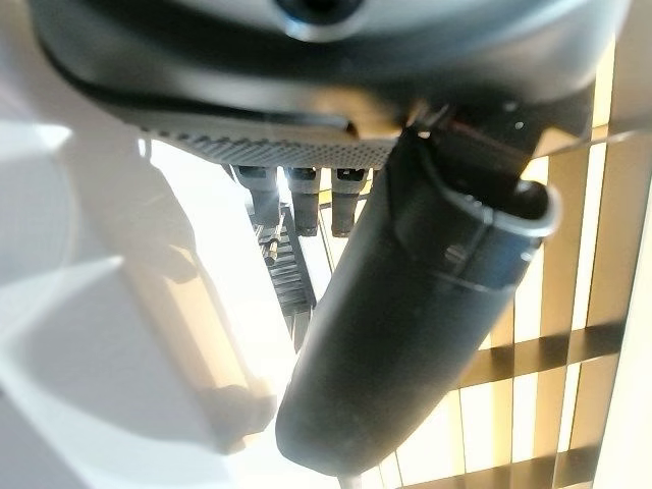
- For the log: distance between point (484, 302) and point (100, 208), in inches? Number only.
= 3.7
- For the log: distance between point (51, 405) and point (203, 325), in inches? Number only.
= 1.7
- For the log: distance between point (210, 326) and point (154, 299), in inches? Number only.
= 0.9
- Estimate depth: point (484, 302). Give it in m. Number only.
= 0.062
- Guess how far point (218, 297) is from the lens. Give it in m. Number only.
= 0.118
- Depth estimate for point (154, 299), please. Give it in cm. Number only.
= 9.3
